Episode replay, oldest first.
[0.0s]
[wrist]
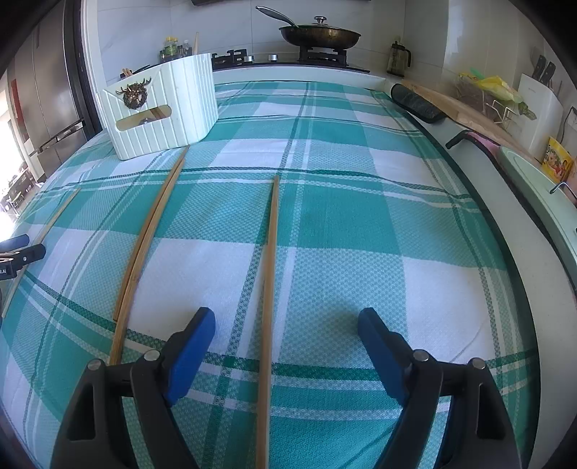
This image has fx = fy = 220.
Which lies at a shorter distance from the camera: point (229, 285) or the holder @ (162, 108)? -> Point (229, 285).
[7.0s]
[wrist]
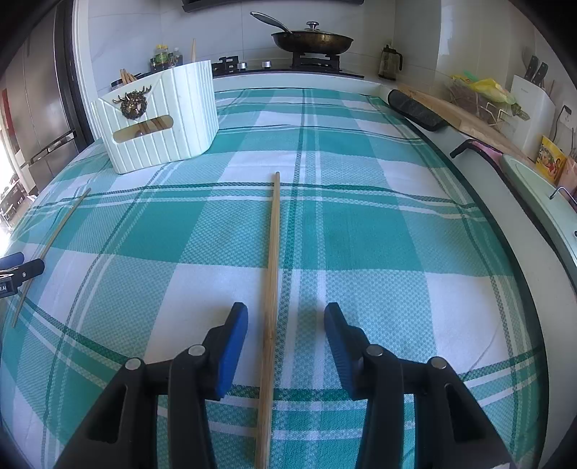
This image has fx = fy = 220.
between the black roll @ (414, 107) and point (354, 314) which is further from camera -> The black roll @ (414, 107).
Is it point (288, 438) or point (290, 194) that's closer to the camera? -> Point (288, 438).
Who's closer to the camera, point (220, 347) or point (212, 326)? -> Point (220, 347).
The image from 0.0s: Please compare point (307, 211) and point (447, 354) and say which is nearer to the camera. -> Point (447, 354).
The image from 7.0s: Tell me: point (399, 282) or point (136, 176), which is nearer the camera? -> Point (399, 282).
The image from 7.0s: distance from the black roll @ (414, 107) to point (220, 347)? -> 473mm.
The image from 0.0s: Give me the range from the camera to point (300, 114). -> 318mm.
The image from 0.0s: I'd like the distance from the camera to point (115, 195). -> 199mm.
